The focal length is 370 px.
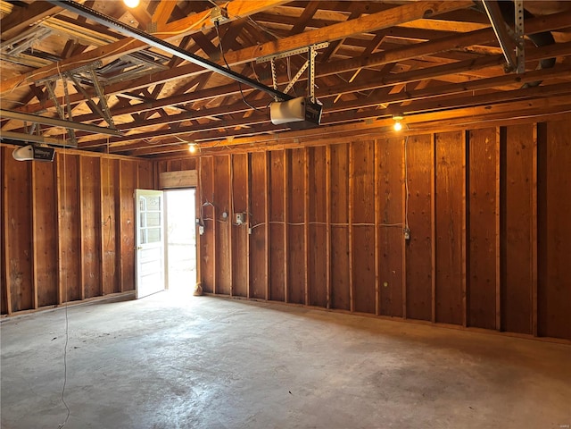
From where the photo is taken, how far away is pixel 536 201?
4500 millimetres

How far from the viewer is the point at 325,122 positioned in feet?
16.4

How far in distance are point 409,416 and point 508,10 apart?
9.46ft

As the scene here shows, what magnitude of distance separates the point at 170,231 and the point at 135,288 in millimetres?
6545

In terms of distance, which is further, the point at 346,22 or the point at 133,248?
the point at 133,248

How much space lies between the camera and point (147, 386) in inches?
134

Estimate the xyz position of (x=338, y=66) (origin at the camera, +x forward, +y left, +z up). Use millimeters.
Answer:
(3164, -457, 1270)

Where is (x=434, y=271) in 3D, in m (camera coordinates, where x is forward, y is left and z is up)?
(5.13, -2.08, -0.79)

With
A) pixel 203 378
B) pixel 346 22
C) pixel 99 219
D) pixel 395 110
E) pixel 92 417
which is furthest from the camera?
pixel 99 219

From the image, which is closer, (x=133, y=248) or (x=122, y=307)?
(x=122, y=307)

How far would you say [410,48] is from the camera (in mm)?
2830

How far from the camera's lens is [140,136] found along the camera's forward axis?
19.6 feet

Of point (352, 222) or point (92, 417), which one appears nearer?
point (92, 417)

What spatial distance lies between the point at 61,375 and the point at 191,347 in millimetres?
1326

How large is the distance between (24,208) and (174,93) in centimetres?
336

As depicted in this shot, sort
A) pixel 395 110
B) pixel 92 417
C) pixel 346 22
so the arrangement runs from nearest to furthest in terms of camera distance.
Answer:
pixel 346 22 → pixel 92 417 → pixel 395 110

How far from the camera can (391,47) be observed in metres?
3.70

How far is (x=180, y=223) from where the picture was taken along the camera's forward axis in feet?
46.3

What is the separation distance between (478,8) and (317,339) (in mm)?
3804

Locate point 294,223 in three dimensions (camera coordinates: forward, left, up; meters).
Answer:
(6.33, -0.16, -0.16)

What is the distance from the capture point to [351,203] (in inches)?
226

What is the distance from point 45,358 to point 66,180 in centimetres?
358

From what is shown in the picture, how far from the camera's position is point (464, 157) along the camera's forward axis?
16.1 feet
